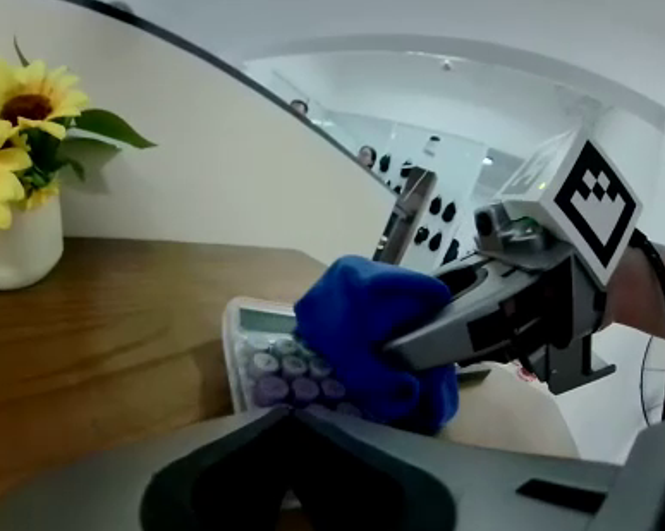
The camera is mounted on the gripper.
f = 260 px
From the lens, the point at 375,66 is about 321 cm away.
Straight-line distance, the point at 115,432 to the point at 294,375: 10 cm.
The nearer to the camera, of the point at 115,201 and the point at 294,375, is the point at 294,375.
Depth comparison of the point at 268,112 and the point at 133,198: the farther is the point at 268,112.
The point at 225,277 has a depth from the camera of 30 cm.
The point at 115,432 lies at roughly 8 cm from the camera.
Going straight from the point at 115,201 to the point at 375,66 covers 413 cm.
